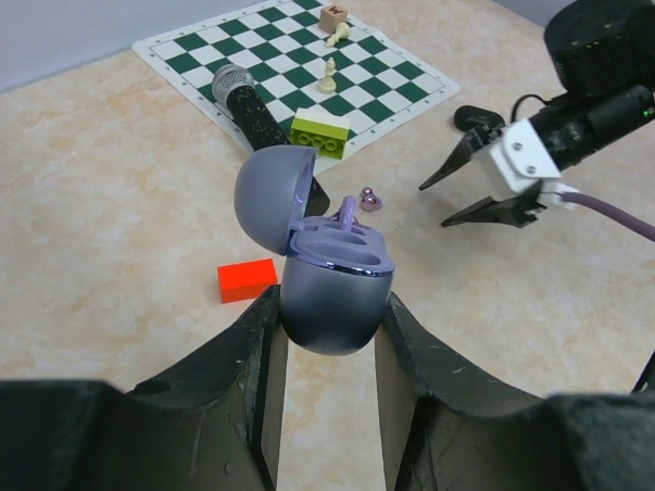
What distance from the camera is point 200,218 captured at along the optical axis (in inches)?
18.78

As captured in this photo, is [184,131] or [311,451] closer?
[311,451]

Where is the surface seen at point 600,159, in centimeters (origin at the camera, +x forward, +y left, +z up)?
(62.1, -36.5, 11.6)

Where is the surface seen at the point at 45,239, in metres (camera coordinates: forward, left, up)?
(0.438, 0.265, 0.006)

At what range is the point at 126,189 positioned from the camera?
1.595 ft

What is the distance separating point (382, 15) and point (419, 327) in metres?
0.783

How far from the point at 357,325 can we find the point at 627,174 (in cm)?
64.1

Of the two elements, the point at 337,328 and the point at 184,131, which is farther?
the point at 184,131

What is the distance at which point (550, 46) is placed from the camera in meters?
0.353

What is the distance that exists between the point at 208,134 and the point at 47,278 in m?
0.237

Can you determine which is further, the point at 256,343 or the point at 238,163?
the point at 238,163

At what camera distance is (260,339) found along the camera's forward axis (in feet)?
0.325

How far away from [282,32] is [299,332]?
683 millimetres

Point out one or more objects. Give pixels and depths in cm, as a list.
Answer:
- lid (272, 198): 10.8 cm
- grey-purple charging case (334, 290): 10.7 cm

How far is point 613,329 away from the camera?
1.518 feet

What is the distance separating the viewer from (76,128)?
530mm

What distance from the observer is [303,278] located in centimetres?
10.9

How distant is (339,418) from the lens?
377 mm
